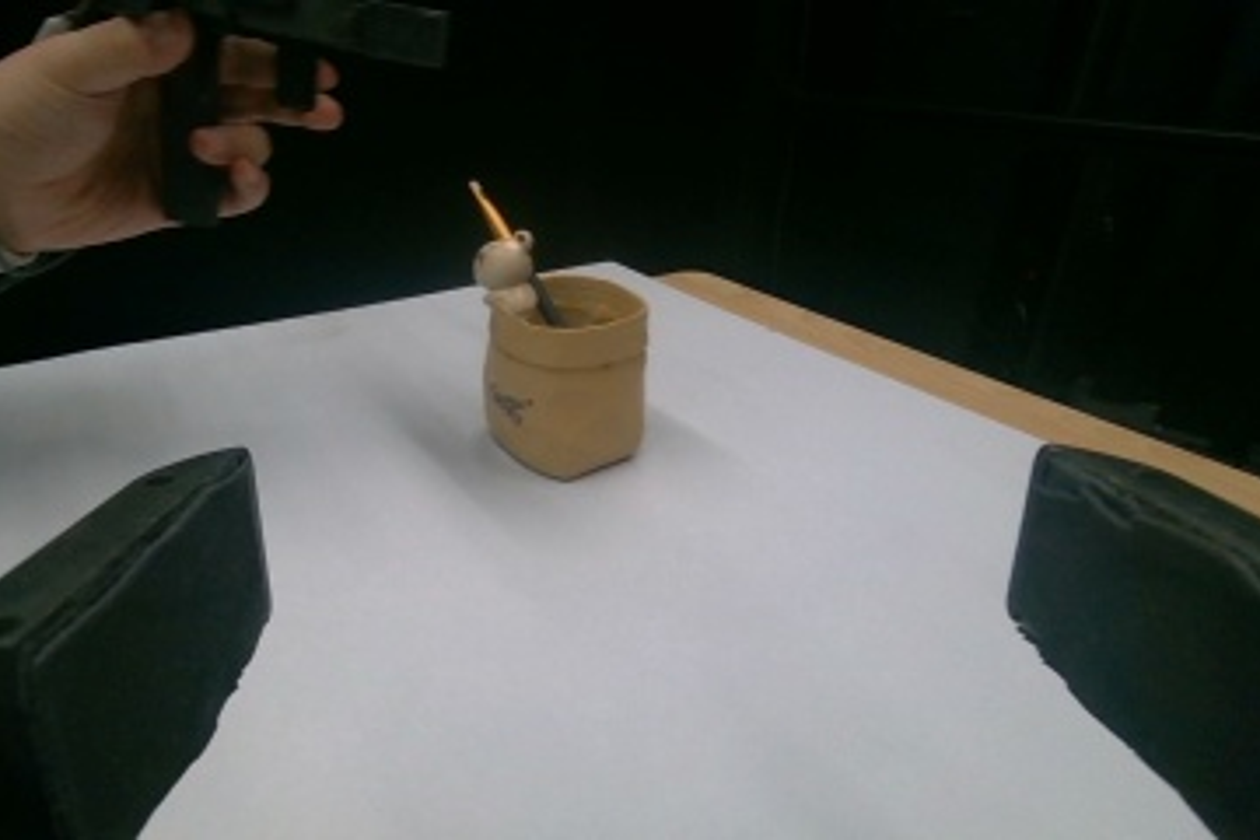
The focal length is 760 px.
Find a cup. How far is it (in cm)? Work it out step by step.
Position in the image: (568, 376)
Endpoints: (484, 376), (642, 376)
Span in the image = 642 - 484 = 158 px
Actual span ≈ 7.5 cm
Distance from the camera = focal length × actual span / span in the image = 760 × 7.5 / 158 = 36.1 cm
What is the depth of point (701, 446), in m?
0.39
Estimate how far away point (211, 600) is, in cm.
7.5
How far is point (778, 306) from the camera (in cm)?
64.7
